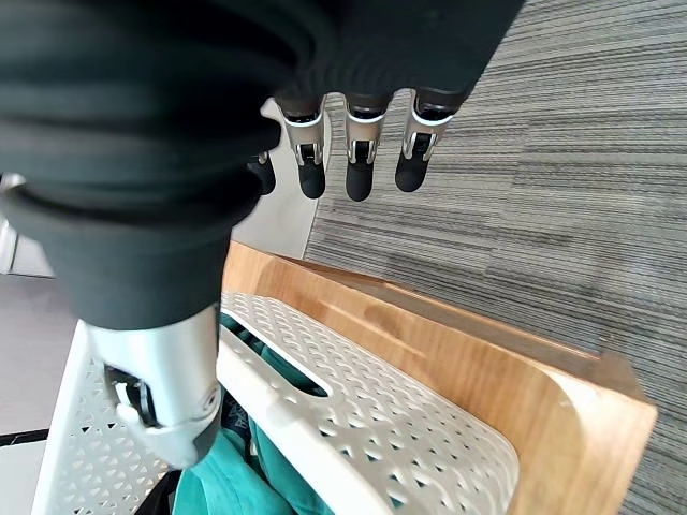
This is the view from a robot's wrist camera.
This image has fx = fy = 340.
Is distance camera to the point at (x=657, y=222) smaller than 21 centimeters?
No

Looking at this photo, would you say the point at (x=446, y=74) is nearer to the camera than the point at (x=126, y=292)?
No

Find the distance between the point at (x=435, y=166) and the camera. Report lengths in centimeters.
It's roughly 68.9 centimeters from the lens.

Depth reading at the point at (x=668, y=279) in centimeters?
43.6 centimeters or so.

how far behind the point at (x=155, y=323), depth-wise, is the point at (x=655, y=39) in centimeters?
Estimated 39.9 centimeters.

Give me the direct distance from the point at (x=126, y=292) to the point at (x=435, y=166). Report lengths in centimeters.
It's about 71.0 centimeters.

